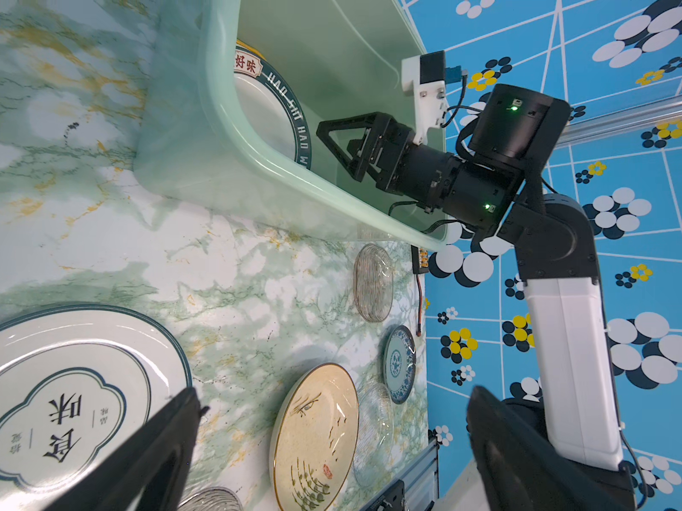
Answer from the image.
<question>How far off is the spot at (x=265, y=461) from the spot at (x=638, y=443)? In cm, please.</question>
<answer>roughly 72.4 cm</answer>
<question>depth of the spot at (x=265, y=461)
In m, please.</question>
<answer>roughly 0.371 m</answer>
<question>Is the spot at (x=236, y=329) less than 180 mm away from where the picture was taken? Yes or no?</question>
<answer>no</answer>
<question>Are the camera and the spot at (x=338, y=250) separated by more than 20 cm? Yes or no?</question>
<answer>yes</answer>
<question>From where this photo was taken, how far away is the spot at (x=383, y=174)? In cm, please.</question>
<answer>roughly 30.1 cm</answer>
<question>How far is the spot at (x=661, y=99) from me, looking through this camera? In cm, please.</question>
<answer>roughly 60.8 cm</answer>
